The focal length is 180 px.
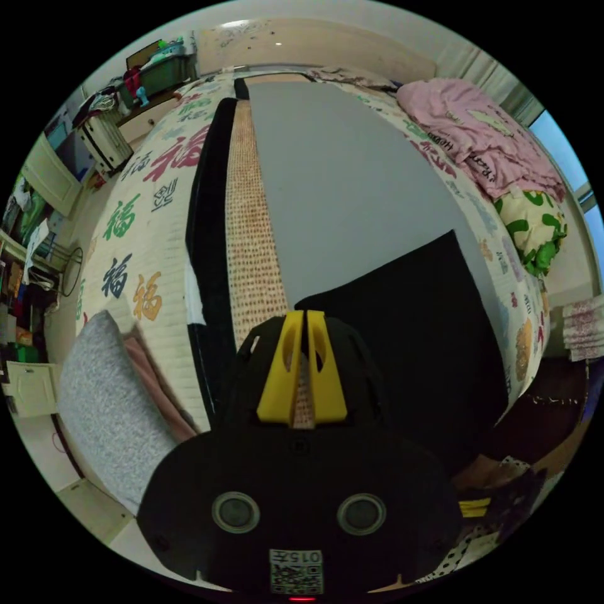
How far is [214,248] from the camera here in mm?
193

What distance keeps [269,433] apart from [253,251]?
0.197 metres

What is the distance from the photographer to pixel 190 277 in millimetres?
180

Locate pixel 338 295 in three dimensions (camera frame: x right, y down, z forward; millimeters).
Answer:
(40, -14, 207)

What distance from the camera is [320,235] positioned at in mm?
215

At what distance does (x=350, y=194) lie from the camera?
23.6 cm

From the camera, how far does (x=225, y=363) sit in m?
0.176

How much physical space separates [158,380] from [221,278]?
16.0 centimetres

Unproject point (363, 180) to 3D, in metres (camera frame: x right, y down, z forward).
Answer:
(0.099, -0.215, 0.247)

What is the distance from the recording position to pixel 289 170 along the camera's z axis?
0.769ft

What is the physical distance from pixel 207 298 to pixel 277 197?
0.544 ft

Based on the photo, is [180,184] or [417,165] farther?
[417,165]

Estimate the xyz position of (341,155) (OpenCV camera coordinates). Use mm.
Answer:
(70, -286, 257)

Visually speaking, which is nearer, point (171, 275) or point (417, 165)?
point (171, 275)

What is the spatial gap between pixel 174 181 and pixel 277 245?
0.241m

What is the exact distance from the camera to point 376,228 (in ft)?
0.748

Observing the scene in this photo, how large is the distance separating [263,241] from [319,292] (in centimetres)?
9.6

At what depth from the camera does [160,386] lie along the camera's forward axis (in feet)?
0.552

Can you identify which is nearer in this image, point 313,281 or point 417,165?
point 313,281

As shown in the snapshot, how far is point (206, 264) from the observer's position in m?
0.187

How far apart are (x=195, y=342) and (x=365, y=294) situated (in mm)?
211
